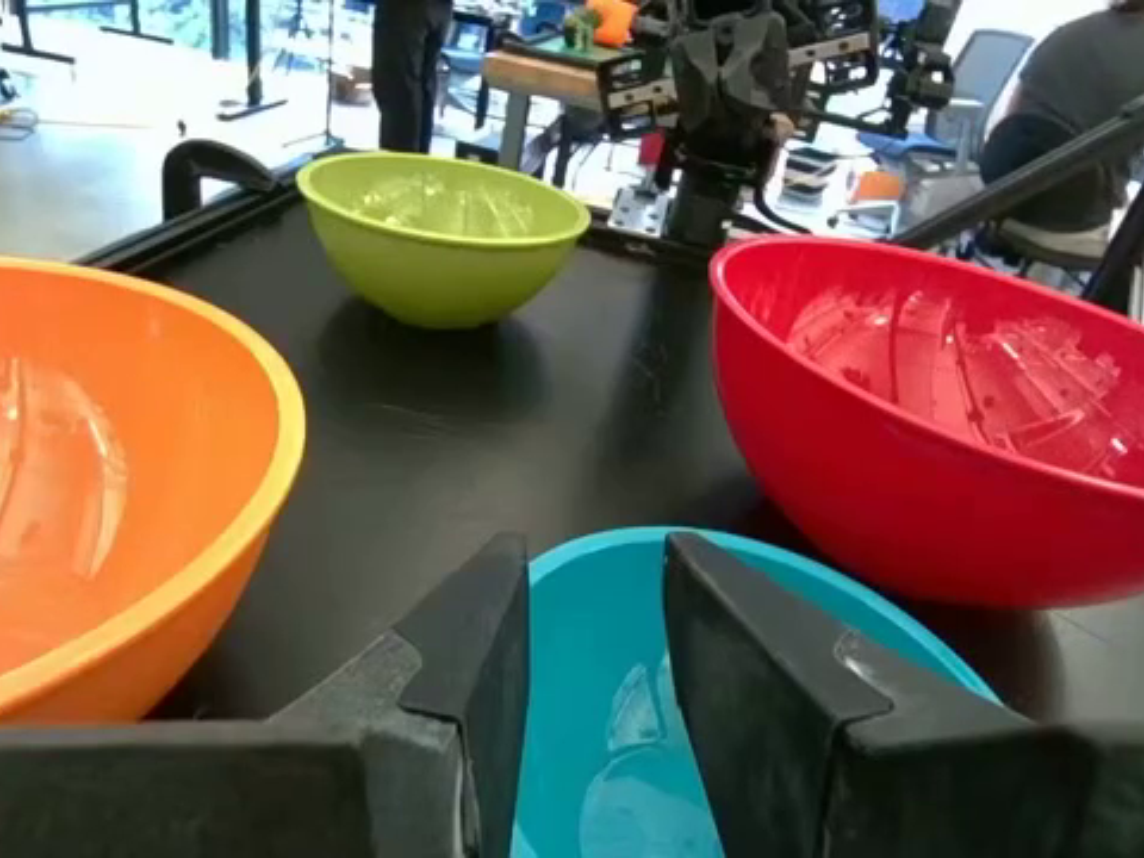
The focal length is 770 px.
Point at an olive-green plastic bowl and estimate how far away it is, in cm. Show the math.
Position in the image: (446, 282)
Edge pixels: (313, 225), (563, 261)
Apparent size = √((563 − 313)² + (261 − 225)²) = 253 px
Physical size ≈ 15.4 cm
Depth = focal length × physical size ÷ apparent size = 770 × 15.4 ÷ 253 = 46.9 cm
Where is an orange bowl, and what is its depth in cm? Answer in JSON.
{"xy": [32, 420], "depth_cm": 27.7}
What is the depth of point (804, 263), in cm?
45.0
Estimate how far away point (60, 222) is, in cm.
286.1
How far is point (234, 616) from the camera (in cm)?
26.0
